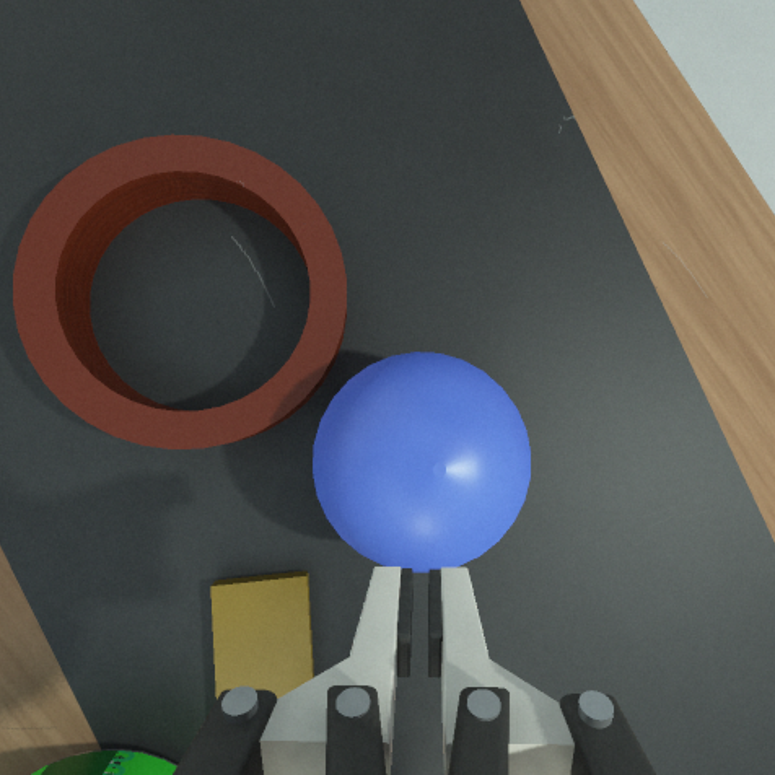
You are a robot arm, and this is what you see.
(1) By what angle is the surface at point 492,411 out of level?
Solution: 42 degrees
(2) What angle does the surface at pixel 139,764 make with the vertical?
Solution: 0 degrees
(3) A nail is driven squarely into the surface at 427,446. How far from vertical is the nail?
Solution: 10 degrees
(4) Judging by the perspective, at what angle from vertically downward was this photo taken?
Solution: 5 degrees
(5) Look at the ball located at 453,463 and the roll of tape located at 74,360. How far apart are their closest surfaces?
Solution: 8 millimetres
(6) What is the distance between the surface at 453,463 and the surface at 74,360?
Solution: 120 millimetres
